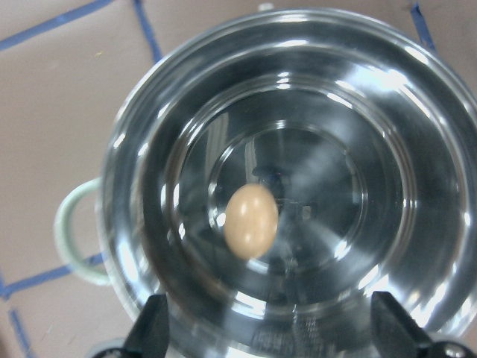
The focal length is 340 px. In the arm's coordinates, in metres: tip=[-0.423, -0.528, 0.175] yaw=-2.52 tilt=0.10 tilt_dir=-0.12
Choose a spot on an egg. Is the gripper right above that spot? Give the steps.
Egg: at (246, 239)
Where the gripper would land: (267, 244)
Error right in the image: about -0.017 m
Error up in the image: about 0.004 m
Image right, in the arm's axes = (cos(yaw), sin(yaw)) = (cos(-2.52), sin(-2.52)) = (-0.813, -0.582)
Image up, in the arm's axes = (-sin(yaw), cos(yaw)) = (0.582, -0.813)
Move = error right * image right + error up * image up = -0.017 * (-0.813, -0.582) + 0.004 * (0.582, -0.813) = (0.016, 0.007) m
Goal = tip + move = (-0.423, -0.528) + (0.016, 0.007) = (-0.407, -0.521) m
Distance to move = sqrt(0.016^2 + 0.007^2) = 0.017 m
Lined up (within 0.02 m)? 0.017 < 0.02, so yes
